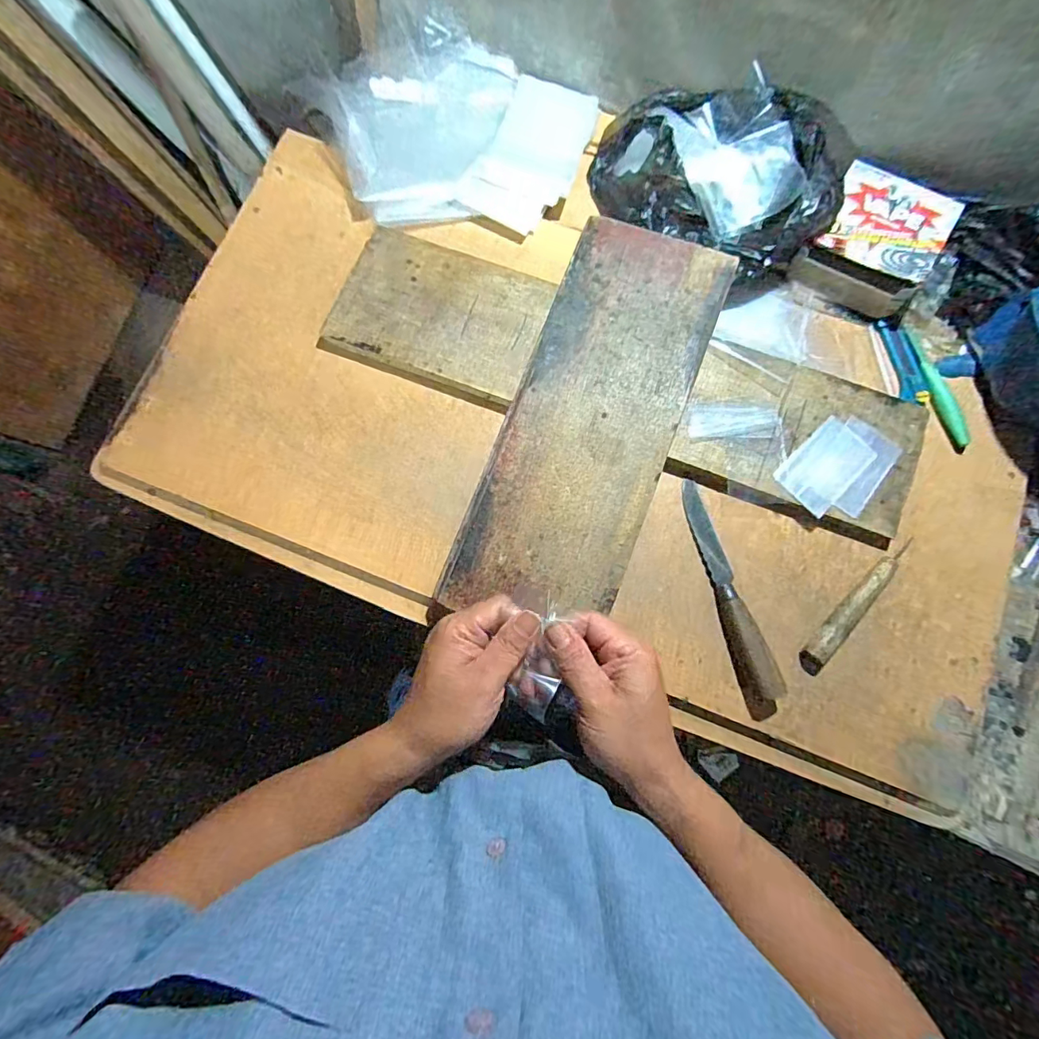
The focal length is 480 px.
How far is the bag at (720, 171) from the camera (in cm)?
58.9
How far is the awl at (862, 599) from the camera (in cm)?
52.3
